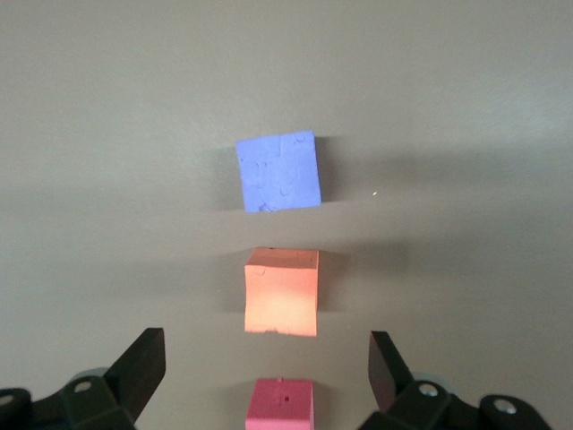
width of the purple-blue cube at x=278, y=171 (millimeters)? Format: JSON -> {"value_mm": 60}
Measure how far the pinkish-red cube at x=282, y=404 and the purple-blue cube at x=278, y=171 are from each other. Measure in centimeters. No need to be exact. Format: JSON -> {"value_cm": 22}
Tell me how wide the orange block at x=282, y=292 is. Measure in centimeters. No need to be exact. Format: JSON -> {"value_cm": 6}
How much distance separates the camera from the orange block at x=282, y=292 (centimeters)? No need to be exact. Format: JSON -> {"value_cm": 29}
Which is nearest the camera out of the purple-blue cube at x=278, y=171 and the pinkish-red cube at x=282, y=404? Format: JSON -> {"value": "purple-blue cube"}
